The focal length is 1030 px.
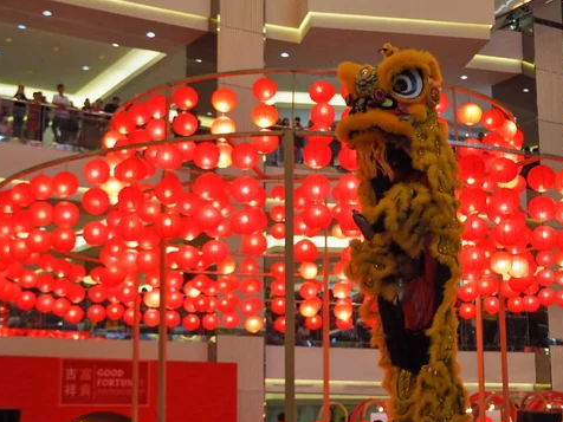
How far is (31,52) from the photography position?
18529mm

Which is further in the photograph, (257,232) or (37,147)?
(37,147)

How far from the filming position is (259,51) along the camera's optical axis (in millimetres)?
16106

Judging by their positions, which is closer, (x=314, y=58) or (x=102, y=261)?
(x=102, y=261)

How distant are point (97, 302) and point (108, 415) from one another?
68.8 inches

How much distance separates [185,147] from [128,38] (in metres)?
7.75

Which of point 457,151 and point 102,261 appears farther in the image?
point 102,261

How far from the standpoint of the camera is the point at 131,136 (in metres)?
10.1

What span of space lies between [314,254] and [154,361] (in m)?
3.43

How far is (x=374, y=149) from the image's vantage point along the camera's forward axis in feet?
19.6

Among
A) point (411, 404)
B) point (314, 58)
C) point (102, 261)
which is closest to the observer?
point (411, 404)

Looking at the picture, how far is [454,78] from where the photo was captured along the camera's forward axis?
1902 centimetres

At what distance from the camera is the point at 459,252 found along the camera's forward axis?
5.93 m

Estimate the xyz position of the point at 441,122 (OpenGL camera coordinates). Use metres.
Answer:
(1.00, 0.55, -6.42)

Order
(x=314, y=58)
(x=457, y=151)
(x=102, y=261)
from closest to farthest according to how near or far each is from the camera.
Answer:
(x=457, y=151) < (x=102, y=261) < (x=314, y=58)

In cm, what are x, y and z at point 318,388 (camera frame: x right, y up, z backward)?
(63, -300, -1736)

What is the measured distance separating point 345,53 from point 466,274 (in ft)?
26.0

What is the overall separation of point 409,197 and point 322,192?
139 inches

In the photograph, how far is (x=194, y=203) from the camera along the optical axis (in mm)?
9198

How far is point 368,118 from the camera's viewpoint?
5.88 metres

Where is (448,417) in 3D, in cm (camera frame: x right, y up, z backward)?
(94, -117, -578)

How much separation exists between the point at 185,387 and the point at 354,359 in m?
3.83

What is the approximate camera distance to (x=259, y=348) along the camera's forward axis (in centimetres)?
1518
